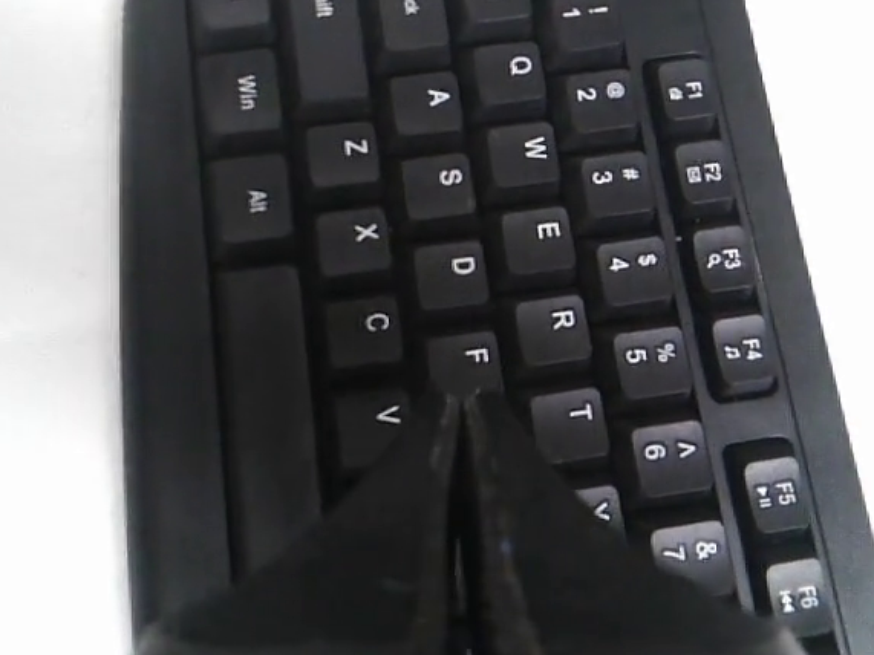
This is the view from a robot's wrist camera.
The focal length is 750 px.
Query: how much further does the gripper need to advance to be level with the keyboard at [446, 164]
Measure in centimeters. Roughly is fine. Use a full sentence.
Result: In the gripper's forward direction, the gap from the tips to the keyboard at [446, 164] measures 6 centimeters.
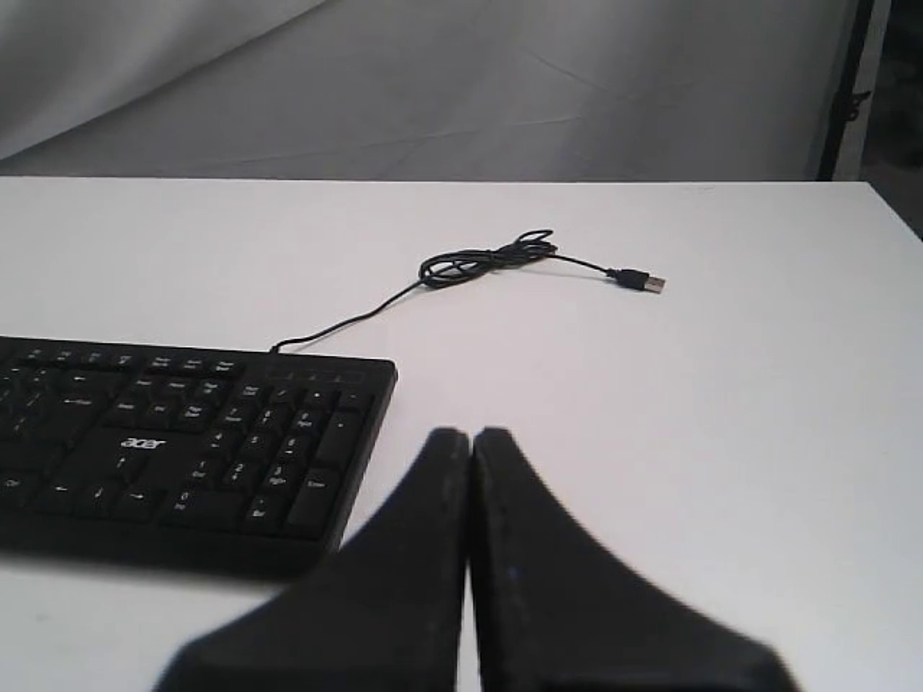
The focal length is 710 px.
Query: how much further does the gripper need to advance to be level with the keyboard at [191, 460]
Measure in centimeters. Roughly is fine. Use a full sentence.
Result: In the gripper's forward direction, the gap from the tips to the keyboard at [191, 460] measures 20 centimeters.
